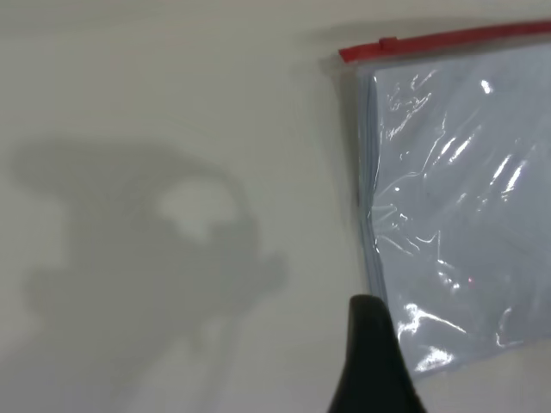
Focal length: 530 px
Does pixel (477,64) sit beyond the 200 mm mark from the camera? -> yes
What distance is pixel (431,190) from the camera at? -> 381 mm
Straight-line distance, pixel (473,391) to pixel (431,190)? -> 155 mm
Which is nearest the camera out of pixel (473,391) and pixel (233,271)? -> pixel (233,271)
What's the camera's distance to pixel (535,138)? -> 399 mm
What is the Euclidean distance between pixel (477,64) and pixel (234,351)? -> 265 mm
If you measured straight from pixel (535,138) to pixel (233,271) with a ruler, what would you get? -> 247 mm
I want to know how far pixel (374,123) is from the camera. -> 358 mm
